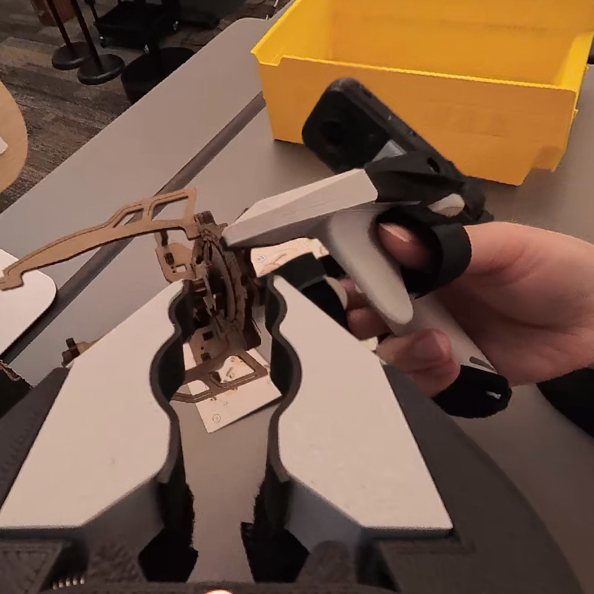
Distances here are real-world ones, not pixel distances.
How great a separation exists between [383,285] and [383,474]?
0.326ft

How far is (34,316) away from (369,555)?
40.4cm

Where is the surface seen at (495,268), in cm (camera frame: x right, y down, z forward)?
(8.2, -1.1, 19.9)

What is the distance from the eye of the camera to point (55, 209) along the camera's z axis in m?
0.464

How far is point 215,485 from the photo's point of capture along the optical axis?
0.289 metres

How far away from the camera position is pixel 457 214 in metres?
0.247

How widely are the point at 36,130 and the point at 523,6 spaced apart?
2.010 metres

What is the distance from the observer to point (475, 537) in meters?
0.065

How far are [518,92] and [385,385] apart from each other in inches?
14.62

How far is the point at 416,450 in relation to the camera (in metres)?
0.078

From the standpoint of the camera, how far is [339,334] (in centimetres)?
10.7

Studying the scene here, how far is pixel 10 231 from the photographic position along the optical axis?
1.465ft

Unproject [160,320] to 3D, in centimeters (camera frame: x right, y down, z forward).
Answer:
(-3.6, 0.6, 10.6)

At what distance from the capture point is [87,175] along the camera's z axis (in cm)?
49.9

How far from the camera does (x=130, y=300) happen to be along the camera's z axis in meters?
0.385

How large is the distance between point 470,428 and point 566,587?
0.272 m

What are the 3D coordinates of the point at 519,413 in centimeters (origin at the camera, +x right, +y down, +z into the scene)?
(15.0, 8.2, 32.1)

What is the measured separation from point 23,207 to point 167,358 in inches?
19.25
